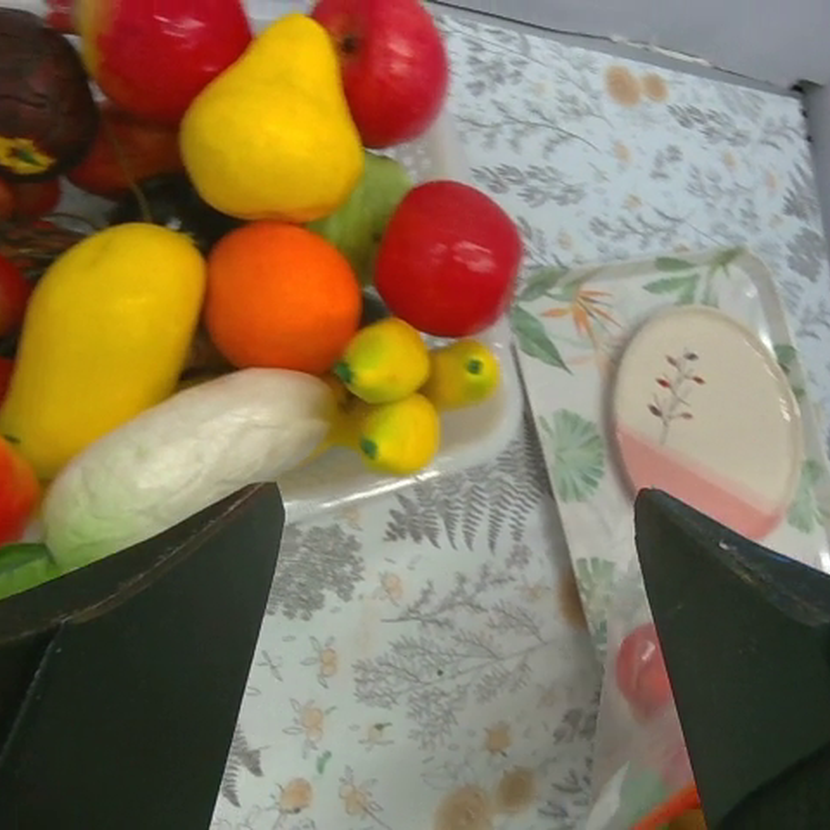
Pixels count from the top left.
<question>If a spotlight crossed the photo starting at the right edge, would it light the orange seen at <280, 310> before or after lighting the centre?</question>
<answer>after</answer>
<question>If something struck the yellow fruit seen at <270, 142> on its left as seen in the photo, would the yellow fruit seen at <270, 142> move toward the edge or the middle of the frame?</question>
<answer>the middle</answer>
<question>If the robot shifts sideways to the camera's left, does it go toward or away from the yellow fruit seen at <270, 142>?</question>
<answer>toward</answer>
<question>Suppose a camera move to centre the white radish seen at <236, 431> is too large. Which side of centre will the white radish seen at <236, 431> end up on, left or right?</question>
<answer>right</answer>
